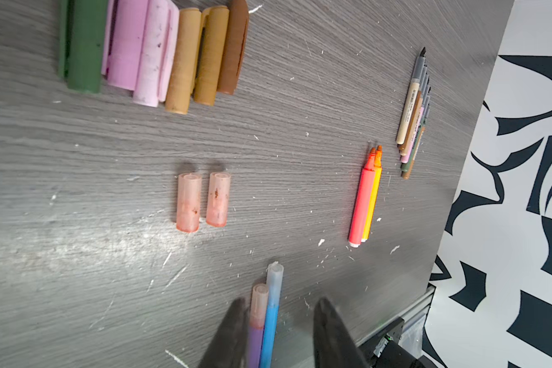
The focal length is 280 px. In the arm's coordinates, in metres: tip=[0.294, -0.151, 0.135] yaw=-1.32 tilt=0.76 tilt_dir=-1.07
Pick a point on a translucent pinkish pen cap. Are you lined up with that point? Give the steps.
Translucent pinkish pen cap: at (190, 181)
Spot straight below the gripper: (149, 200)
Offset right in the image: about 0.023 m
Offset up in the image: about 0.010 m
Image right, in the arm's axes = (cos(yaw), sin(yaw)) = (cos(-1.32), sin(-1.32)) = (0.248, -0.969)
Image up, in the arm's axes = (-sin(yaw), cos(yaw)) = (0.969, 0.248)
Move = offset right * image right + offset up * image up = 0.023 * (0.248, -0.969) + 0.010 * (0.969, 0.248) = (0.015, -0.020) m
New position = tip + move = (0.294, -0.151) + (0.015, -0.020) = (0.309, -0.171) m
Distance to move = sqrt(0.015^2 + (-0.020)^2) = 0.025 m
Lined up (within 0.02 m)? 0.025 >= 0.02, so no
